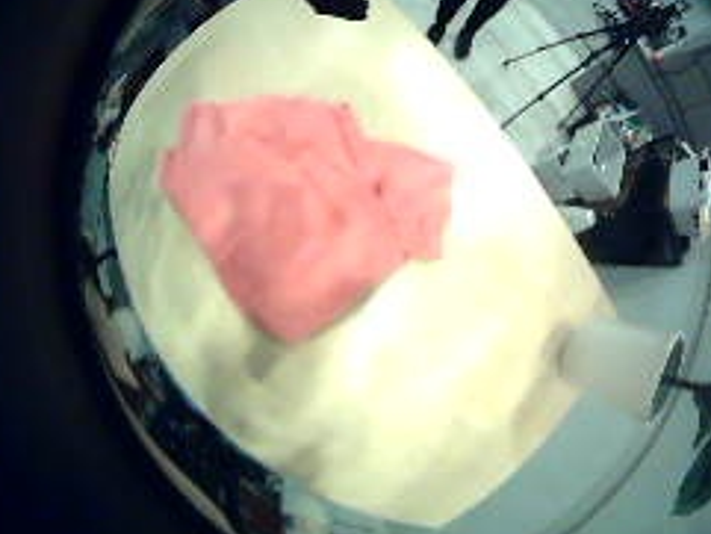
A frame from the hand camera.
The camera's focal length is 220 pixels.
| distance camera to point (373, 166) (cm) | 27 |
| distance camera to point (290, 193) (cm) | 27 |
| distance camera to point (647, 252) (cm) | 42 |
